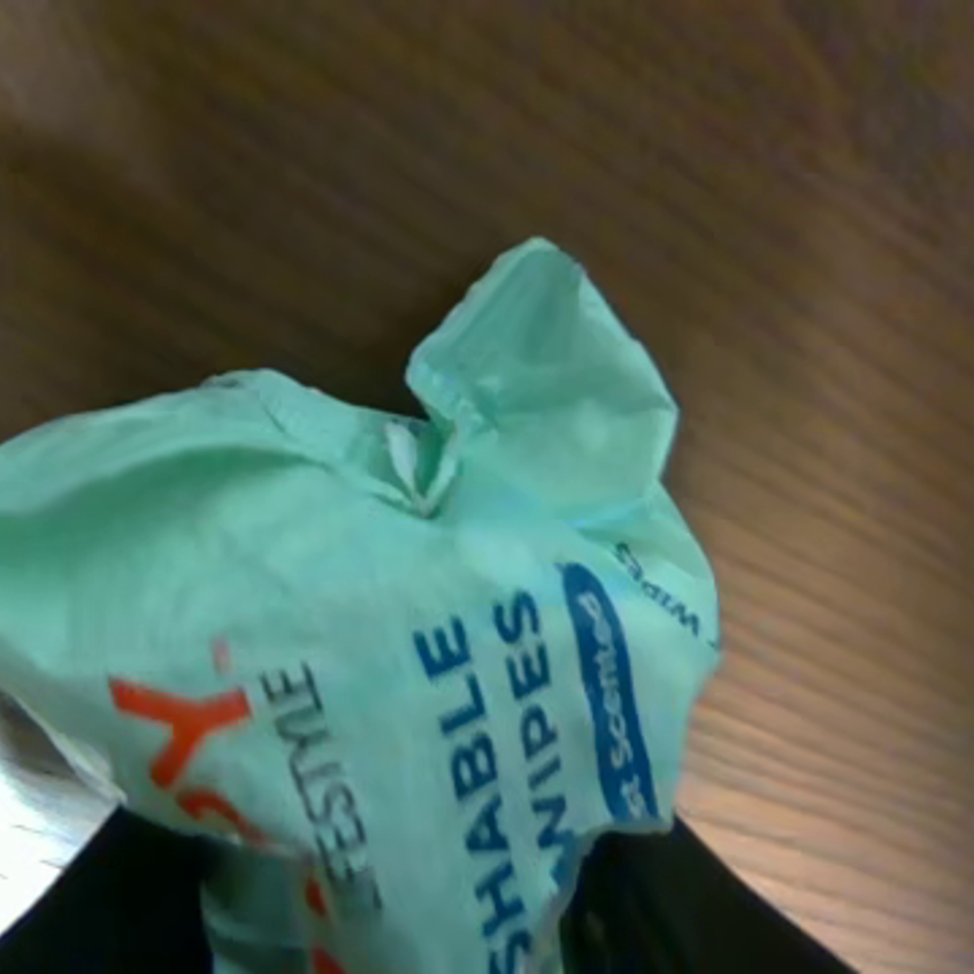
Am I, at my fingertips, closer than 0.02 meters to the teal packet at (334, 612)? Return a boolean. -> False
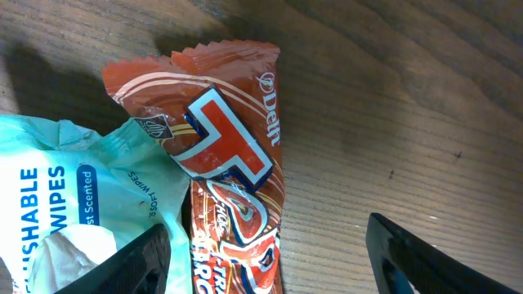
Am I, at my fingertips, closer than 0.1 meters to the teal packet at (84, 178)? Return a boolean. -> True
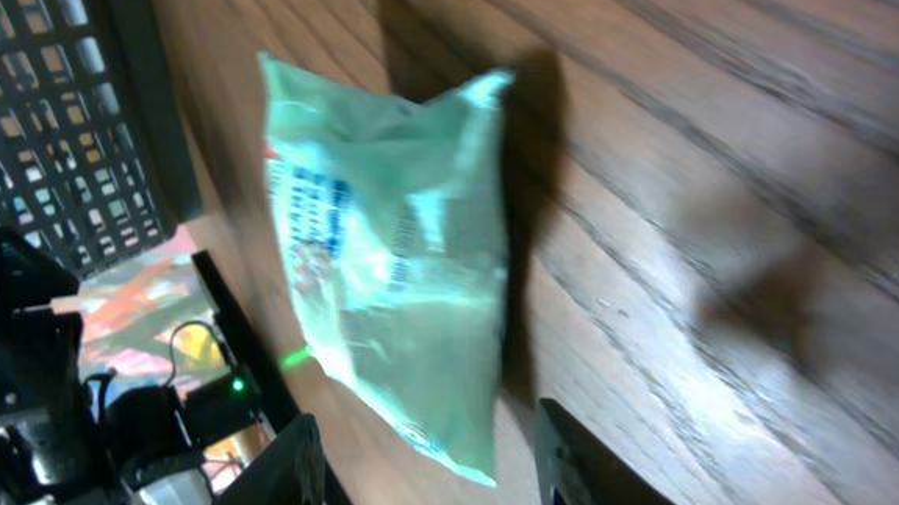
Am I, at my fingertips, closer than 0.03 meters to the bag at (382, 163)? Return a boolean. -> False
